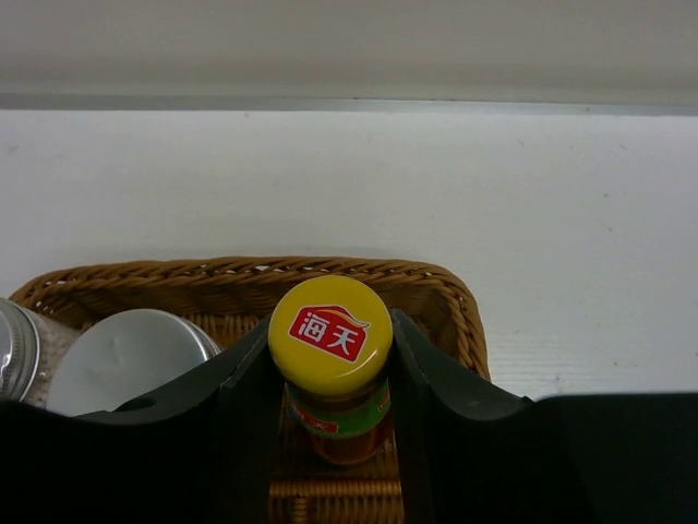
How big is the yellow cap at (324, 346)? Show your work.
Real span ≈ 3.2 cm
Edge pixels: (303, 389), (357, 281)
Apparent span = sqrt((357 - 303)^2 + (389 - 281)^2) = 121 px
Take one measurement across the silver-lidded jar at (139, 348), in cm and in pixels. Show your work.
Real span ≈ 5.3 cm
Edge pixels: (49, 394), (191, 323)
Apparent span = sqrt((191 - 49)^2 + (394 - 323)^2) = 159 px
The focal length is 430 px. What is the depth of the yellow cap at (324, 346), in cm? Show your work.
Depth = focal length * real span / apparent span = 430 * 3.2 / 121 = 11.4 cm
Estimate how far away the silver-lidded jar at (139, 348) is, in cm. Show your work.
Depth = focal length * real span / apparent span = 430 * 5.3 / 159 = 14.3 cm
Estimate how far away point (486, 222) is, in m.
0.347
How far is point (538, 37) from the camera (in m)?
0.349
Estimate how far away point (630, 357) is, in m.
0.303
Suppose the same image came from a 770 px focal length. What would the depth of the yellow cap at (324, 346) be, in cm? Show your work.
Depth = focal length * real span / apparent span = 770 * 3.2 / 121 = 20.4 cm
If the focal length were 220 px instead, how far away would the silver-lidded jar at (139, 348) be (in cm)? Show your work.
Depth = focal length * real span / apparent span = 220 * 5.3 / 159 = 7.3 cm
